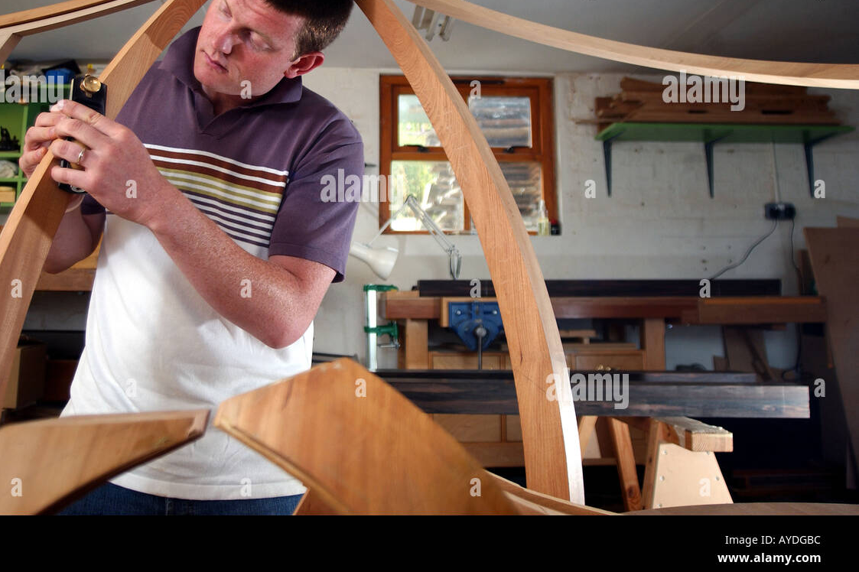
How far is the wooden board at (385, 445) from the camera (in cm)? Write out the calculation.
Endpoints: (215, 419), (517, 511)
Real size: about 20.9 cm
Apparent size = sqrt((517 - 215)^2 + (511 - 419)^2) = 316 px
Focal length: about 560 px
Distance from the camera = focal length * real size / apparent size = 560 * 20.9 / 316 = 37.0 cm
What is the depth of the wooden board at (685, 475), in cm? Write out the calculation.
Endpoints: (647, 502), (732, 501)
Real size: about 28.6 cm
Apparent size = sqrt((732 - 647)^2 + (502 - 501)^2) = 85 px
Distance from the camera = focal length * real size / apparent size = 560 * 28.6 / 85 = 188.4 cm
